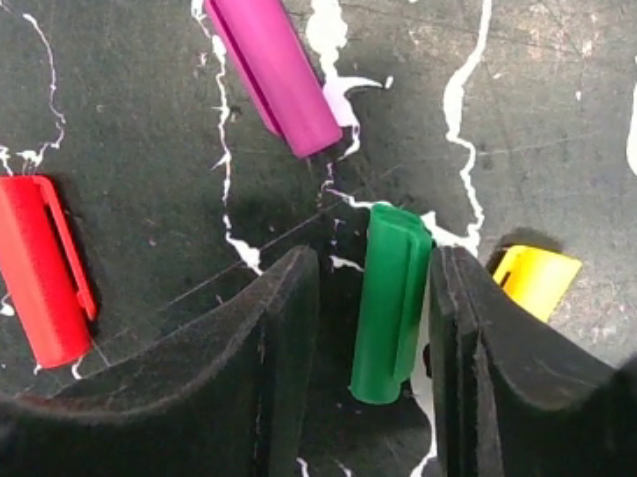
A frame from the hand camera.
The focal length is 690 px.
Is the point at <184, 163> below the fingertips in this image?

No.

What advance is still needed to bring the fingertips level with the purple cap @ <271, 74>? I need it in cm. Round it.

2 cm.

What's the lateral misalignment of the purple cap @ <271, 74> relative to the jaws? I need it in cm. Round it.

Left: 2 cm.

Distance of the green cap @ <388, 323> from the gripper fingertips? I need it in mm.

14 mm.

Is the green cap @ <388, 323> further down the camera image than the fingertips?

Yes.

